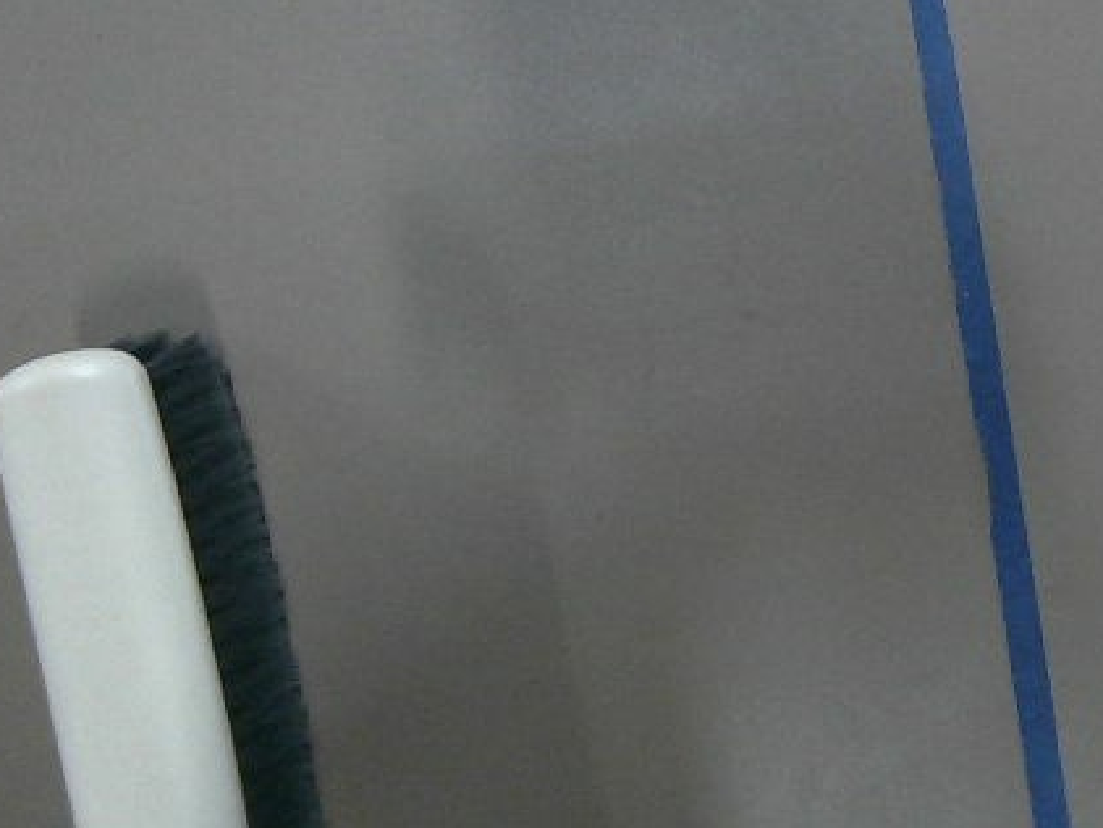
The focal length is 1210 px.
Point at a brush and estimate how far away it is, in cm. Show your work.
Location: (150, 577)
Edge pixels: (45, 676), (286, 625)
Size in pixels = √((286 − 45)² + (676 − 625)²) = 246 px
Real size ≈ 6.4 cm
Distance = focal length × real size ÷ size in pixels = 1210 × 6.4 ÷ 246 = 31.5 cm
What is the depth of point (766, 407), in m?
0.339
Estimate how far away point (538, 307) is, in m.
0.342
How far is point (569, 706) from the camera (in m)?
0.337
